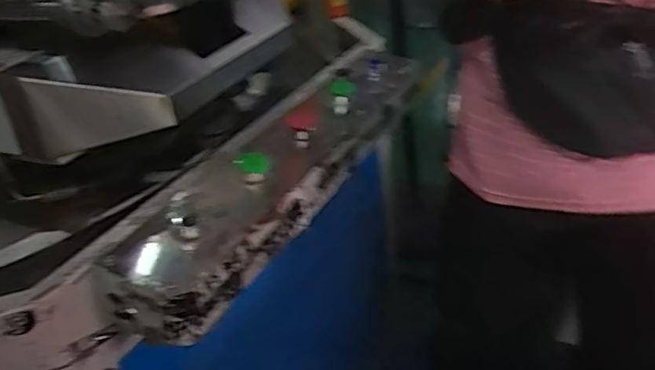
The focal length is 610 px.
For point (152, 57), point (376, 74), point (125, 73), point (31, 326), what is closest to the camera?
point (31, 326)

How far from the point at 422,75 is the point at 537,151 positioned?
0.356 m

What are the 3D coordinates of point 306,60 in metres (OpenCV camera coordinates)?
(-0.047, -0.279, 1.363)

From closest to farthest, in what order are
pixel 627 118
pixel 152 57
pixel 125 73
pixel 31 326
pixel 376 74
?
pixel 31 326
pixel 627 118
pixel 125 73
pixel 152 57
pixel 376 74

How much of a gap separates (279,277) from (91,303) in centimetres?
36.2

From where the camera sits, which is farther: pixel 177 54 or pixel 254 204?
pixel 177 54

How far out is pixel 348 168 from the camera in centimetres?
84.7

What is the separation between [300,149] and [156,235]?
0.238 meters

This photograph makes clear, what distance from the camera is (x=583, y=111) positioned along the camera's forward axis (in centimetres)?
64.5

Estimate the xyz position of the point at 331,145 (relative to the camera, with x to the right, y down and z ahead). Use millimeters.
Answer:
(6, -52, 809)

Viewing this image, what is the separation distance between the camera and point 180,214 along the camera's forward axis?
2.172ft

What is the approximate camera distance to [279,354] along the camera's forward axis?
1.001 m

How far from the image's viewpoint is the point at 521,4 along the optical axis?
2.104 ft

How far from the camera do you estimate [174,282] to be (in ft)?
1.952

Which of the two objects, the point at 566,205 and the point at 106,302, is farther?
the point at 566,205

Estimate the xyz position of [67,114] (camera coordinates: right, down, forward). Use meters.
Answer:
(-0.303, -0.082, 0.708)

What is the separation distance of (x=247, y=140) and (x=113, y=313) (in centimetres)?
28.6

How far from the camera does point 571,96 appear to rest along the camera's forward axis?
632 mm

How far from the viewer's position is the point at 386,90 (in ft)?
3.128

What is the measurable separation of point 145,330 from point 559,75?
491mm

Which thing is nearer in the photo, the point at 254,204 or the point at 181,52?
the point at 254,204

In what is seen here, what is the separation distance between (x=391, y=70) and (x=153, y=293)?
57.3cm

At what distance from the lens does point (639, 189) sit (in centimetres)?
68.1
